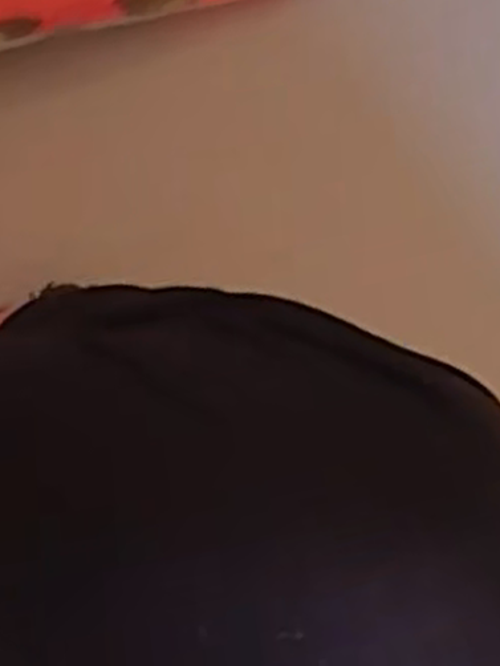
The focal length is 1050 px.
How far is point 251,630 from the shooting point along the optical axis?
8.28 inches

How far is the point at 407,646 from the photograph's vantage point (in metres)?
0.21

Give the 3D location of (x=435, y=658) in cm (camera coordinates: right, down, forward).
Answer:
(3.6, 6.1, 21.2)

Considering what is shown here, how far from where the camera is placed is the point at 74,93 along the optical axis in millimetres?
720

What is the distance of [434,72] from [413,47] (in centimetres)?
2.3

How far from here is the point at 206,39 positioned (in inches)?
27.81

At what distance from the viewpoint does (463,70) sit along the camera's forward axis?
0.70 m

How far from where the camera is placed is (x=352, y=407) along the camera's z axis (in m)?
0.24

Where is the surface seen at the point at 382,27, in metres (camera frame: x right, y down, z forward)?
(0.092, -0.210, 0.702)

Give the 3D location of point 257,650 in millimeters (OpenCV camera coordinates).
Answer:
(2, 59, 210)

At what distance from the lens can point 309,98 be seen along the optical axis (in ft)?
2.32

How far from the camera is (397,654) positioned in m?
0.21

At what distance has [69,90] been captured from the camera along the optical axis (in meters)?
0.72

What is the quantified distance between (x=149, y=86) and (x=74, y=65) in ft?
0.17
